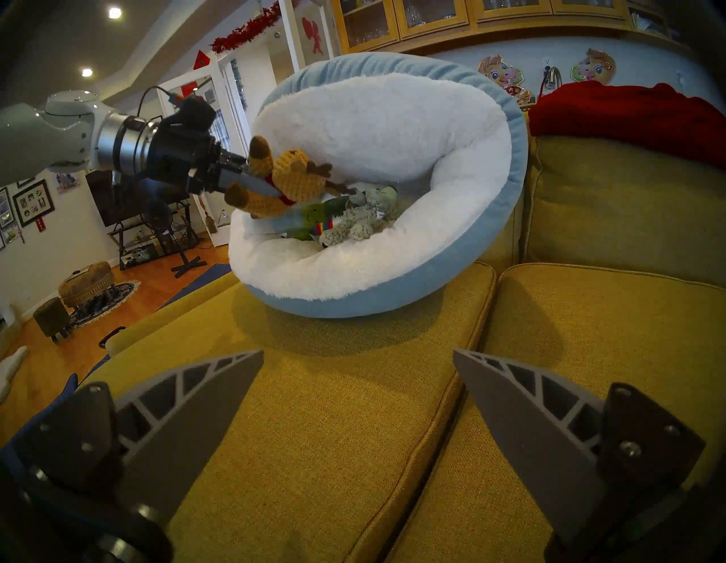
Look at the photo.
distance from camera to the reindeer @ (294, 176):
34.3 cm.
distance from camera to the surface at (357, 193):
39.5 cm.
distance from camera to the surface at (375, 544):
19.8 cm.
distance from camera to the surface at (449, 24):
125.8 cm.
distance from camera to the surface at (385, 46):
148.8 cm.
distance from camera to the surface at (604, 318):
29.2 cm.
